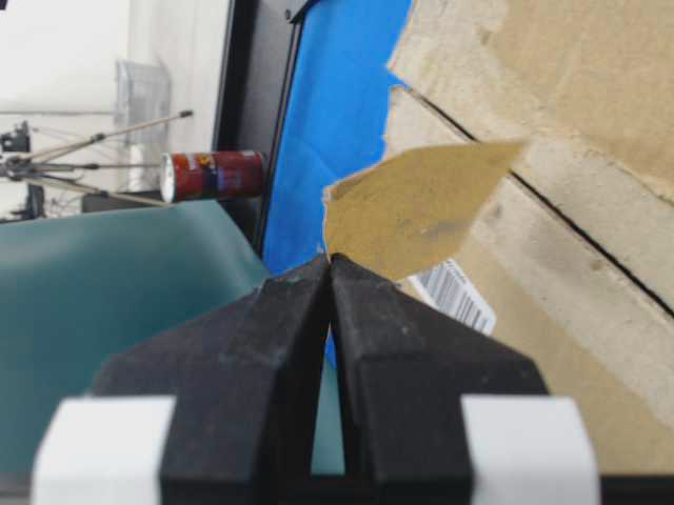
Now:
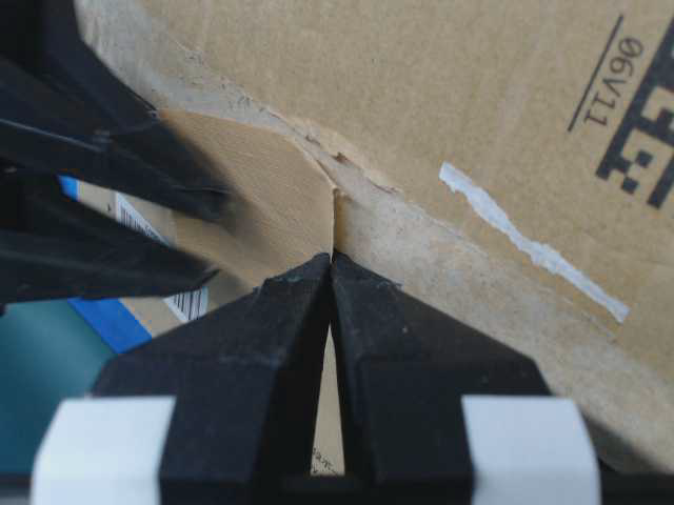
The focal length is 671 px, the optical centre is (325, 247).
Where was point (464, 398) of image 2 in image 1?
on the gripper
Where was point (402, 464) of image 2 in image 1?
on the gripper
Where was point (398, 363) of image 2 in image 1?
on the gripper
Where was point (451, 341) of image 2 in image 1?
on the gripper
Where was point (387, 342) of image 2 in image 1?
on the gripper
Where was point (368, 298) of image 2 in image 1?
on the gripper
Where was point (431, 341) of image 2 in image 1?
on the gripper
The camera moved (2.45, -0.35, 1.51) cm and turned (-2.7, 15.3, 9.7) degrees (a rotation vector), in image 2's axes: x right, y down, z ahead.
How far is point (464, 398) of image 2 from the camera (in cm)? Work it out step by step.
Match in image 1: it moves with the camera, so can't triangulate
Depth ≈ 6.7 cm
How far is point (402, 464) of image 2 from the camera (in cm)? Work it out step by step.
Match in image 1: it moves with the camera, so can't triangulate
Depth ≈ 6.0 cm
